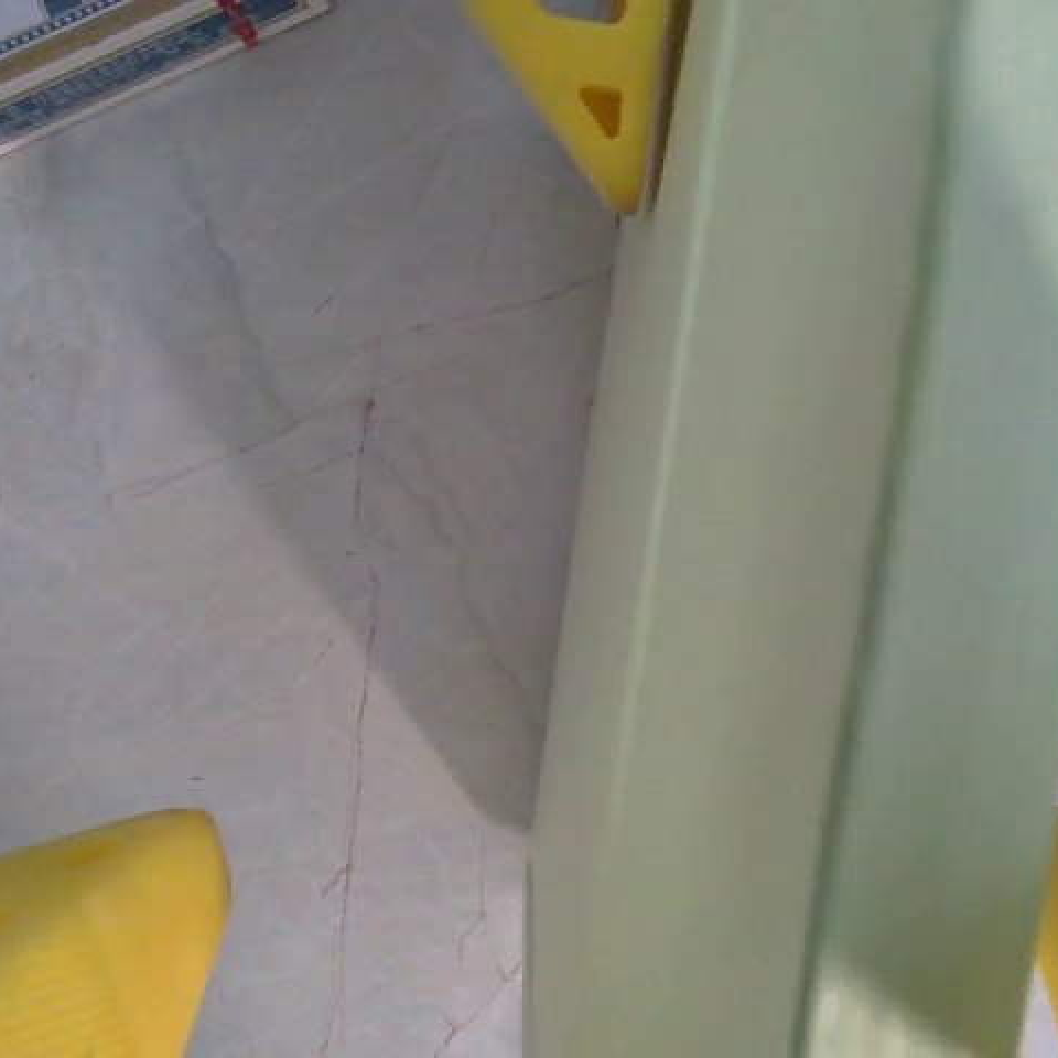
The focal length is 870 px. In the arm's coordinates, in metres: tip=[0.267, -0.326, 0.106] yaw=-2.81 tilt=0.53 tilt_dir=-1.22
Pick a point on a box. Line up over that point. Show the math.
Box: pixel (14, 67)
Spot straight below the gripper: (624, 734)
Offset right in the picture: about -0.116 m
Offset up in the picture: about 0.131 m
Picture right, in the arm's axes = (cos(yaw), sin(yaw)) = (cos(-2.81), sin(-2.81)) = (-0.946, -0.326)
Picture up, in the arm's axes = (-sin(yaw), cos(yaw)) = (0.326, -0.946)
Move = offset right * picture right + offset up * picture up = -0.116 * (-0.946, -0.326) + 0.131 * (0.326, -0.946) = (0.152, -0.086) m
New position = tip + move = (0.267, -0.326) + (0.152, -0.086) = (0.419, -0.412) m
Distance to move = sqrt(0.152^2 + (-0.086)^2) = 0.175 m
Already lined up (within 0.02 m)? 0.175 >= 0.02, so no
